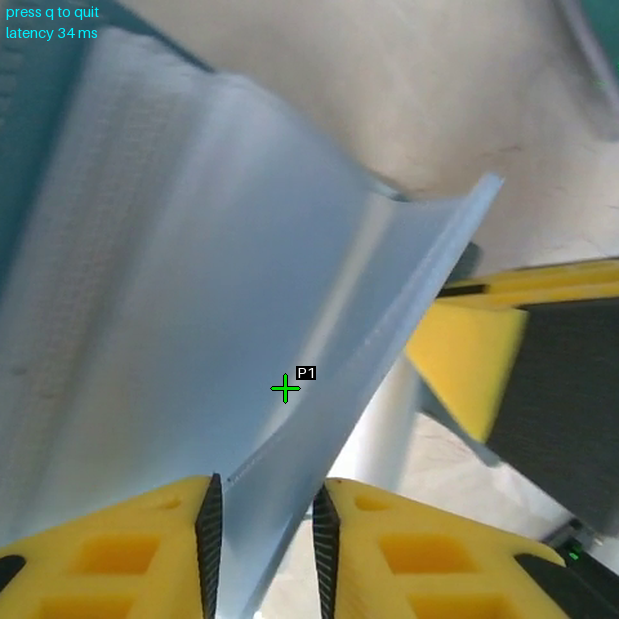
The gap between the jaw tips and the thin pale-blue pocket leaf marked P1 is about 2.0 inches.
